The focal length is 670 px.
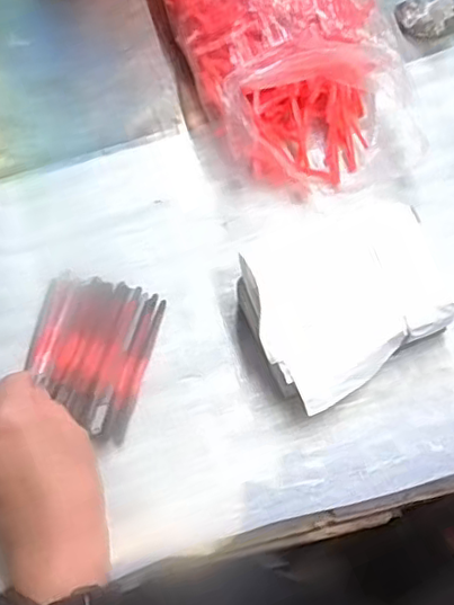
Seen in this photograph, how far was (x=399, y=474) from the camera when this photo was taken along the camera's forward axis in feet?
1.31

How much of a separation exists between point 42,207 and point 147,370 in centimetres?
15.5

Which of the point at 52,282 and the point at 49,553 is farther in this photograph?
the point at 52,282

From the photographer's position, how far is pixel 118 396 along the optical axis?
42.7cm

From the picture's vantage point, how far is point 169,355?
45.3 centimetres

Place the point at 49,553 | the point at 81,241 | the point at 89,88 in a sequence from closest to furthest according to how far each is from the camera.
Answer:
the point at 49,553 → the point at 81,241 → the point at 89,88

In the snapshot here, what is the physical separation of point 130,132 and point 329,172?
0.535 ft

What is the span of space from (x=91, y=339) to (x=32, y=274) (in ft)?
0.24

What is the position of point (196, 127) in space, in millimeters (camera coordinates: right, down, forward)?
(-24, -137, 537)

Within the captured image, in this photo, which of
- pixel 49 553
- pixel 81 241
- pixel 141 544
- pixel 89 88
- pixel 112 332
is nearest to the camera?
pixel 49 553

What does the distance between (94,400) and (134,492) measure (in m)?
0.06

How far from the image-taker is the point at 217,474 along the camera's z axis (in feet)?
1.33

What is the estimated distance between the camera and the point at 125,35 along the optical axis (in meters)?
0.58

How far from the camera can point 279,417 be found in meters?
0.42

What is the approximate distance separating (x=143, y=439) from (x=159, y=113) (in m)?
0.27

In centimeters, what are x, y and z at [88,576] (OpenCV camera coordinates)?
(-6.7, 13.2, 31.3)

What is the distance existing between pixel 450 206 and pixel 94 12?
13.73 inches

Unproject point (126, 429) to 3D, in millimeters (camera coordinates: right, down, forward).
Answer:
(-65, 82, 425)

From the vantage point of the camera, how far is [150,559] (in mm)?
382

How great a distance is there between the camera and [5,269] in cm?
46.4

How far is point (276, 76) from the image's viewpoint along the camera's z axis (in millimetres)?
478

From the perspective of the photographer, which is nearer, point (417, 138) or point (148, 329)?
point (148, 329)

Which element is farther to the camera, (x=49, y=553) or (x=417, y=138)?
(x=417, y=138)
